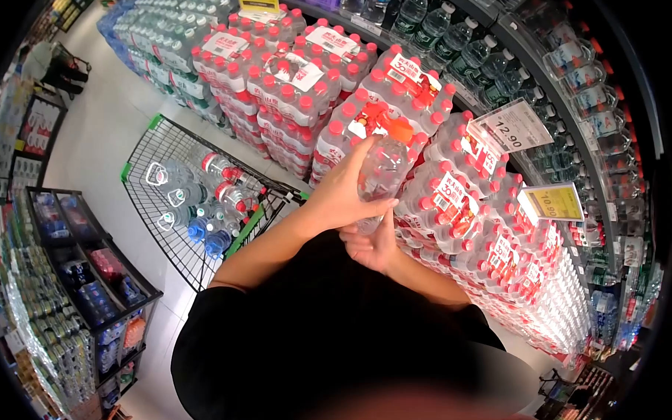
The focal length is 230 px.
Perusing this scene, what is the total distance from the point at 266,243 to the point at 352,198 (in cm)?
14.5

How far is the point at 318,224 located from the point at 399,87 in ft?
1.377

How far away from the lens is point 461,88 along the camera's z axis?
542 mm

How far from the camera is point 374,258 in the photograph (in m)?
0.386

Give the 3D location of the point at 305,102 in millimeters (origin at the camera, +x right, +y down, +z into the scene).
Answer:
(-75, -276, 536)

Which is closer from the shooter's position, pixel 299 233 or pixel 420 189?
pixel 299 233

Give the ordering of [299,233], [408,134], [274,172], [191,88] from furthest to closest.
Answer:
[274,172], [191,88], [299,233], [408,134]

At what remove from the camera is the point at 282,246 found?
32.2cm

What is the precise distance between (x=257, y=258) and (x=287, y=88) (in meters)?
0.444

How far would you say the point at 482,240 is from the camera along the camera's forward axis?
586mm

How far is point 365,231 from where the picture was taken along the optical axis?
15.40 inches

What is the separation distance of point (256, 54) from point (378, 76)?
385mm

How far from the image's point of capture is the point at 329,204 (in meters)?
0.307

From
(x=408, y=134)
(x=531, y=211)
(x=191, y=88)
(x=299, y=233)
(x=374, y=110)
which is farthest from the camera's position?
(x=191, y=88)

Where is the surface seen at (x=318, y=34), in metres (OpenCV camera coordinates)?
(-0.044, -0.526, 0.532)

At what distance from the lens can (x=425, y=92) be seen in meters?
0.498

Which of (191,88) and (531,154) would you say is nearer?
(531,154)

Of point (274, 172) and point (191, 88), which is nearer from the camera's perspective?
point (191, 88)

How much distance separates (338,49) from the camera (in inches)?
21.31

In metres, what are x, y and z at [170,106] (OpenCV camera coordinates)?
(-1.487, -0.960, 1.503)

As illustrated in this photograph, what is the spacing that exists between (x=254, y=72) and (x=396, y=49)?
39.8cm

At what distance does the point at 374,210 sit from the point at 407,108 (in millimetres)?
418

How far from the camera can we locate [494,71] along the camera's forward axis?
44.6 centimetres
